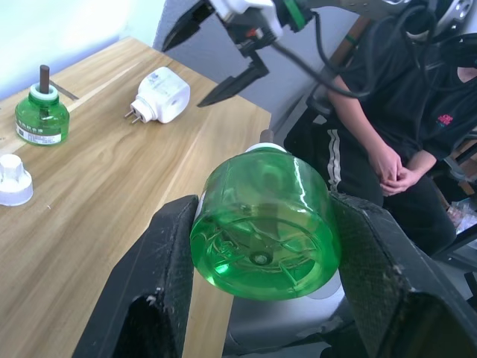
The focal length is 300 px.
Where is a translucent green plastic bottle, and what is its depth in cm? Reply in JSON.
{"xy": [262, 227], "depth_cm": 8.1}
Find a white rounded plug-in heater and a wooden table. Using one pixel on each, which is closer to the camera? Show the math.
White rounded plug-in heater: pixel (162, 95), depth ≈ 38.3 cm
Wooden table: pixel (98, 194), depth ≈ 29.0 cm
Depths: 29.0 < 38.3
Closer to the camera: wooden table
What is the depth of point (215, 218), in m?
0.081
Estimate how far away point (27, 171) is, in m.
0.275
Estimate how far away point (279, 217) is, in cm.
7.8
